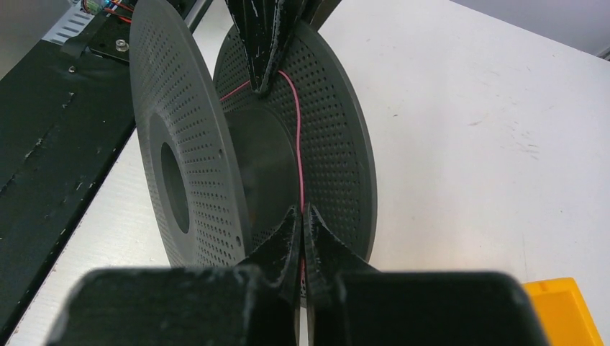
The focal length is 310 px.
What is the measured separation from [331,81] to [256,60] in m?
0.05

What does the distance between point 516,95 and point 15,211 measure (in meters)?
0.62

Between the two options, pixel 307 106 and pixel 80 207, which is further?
pixel 80 207

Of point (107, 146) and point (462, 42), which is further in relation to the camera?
point (462, 42)

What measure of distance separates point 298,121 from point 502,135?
14.56 inches

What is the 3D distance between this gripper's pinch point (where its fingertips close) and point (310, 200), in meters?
0.03

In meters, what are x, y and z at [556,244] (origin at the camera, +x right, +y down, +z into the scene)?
(0.299, 0.081, 0.366)

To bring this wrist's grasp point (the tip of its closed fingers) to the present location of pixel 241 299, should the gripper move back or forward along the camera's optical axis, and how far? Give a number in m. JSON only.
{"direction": "back", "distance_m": 0.118}

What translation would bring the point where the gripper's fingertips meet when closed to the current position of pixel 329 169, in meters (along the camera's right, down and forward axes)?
(0.014, -0.021, 0.016)

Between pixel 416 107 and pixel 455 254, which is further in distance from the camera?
pixel 416 107

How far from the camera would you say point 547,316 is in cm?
26.6

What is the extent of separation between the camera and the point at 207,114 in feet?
0.40

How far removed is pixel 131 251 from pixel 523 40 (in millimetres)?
661

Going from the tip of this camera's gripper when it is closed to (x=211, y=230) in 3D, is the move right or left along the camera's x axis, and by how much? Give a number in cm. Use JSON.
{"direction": "left", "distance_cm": 4.1}

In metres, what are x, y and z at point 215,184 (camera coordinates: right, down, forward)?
(-0.038, 0.004, 0.130)

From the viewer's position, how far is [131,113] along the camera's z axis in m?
0.32

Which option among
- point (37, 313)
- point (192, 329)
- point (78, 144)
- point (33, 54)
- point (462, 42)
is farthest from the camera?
point (462, 42)

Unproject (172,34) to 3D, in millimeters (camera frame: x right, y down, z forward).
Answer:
(-58, -61, 134)

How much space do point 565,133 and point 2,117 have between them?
0.69 meters

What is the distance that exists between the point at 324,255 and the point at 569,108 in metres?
0.58

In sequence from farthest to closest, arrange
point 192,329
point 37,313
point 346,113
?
point 37,313 > point 346,113 > point 192,329

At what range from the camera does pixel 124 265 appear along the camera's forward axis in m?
0.26

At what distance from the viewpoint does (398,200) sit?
344 mm

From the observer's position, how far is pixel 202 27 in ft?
1.27

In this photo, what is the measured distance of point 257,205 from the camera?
0.560ft

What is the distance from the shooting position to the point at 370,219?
152 millimetres

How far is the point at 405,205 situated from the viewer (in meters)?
0.34
